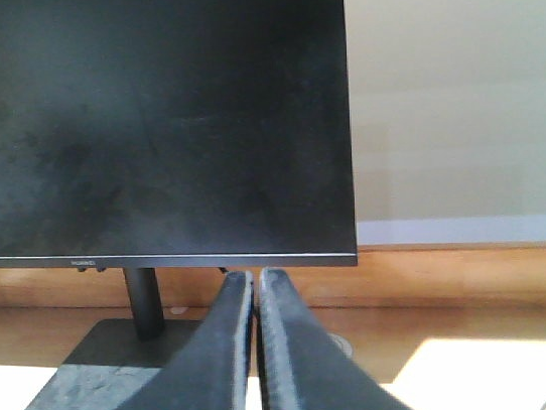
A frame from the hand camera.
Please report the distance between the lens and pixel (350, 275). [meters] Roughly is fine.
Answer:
approx. 0.66 m
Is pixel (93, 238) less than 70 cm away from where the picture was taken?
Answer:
yes
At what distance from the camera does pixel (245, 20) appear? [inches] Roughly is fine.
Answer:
approx. 15 in
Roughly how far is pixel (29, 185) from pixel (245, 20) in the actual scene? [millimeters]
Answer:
approx. 274 mm
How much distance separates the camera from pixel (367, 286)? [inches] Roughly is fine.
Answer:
approx. 26 in
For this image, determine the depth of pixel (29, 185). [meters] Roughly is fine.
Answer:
approx. 0.49 m
